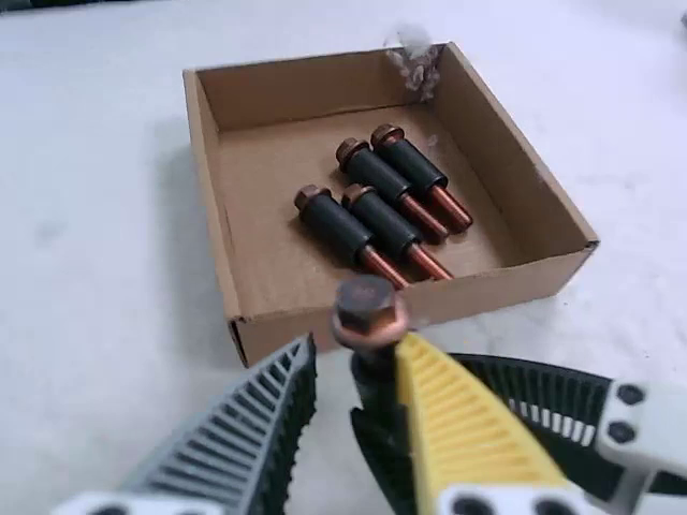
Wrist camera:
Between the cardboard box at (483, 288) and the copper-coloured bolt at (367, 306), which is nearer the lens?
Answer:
The copper-coloured bolt
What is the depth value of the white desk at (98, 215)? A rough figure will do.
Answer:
~24 cm
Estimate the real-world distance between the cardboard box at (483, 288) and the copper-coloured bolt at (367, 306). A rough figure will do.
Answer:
~12 cm
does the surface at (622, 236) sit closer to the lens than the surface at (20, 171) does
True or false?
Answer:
False
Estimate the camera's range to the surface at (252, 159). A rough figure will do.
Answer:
~29 cm
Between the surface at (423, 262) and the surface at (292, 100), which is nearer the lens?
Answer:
The surface at (423, 262)
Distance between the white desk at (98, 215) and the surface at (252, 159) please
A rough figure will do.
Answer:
~9 cm
